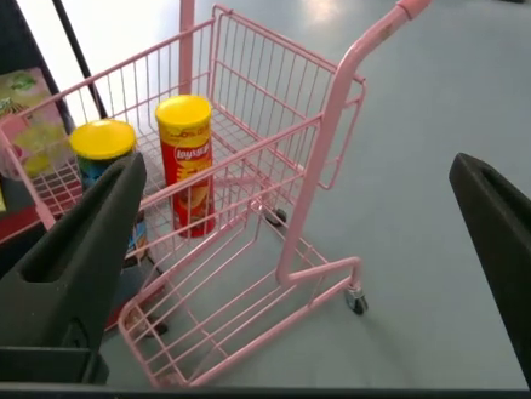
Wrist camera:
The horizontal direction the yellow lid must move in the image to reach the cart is right.
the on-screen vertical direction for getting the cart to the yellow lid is up
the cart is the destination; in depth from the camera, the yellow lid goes farther
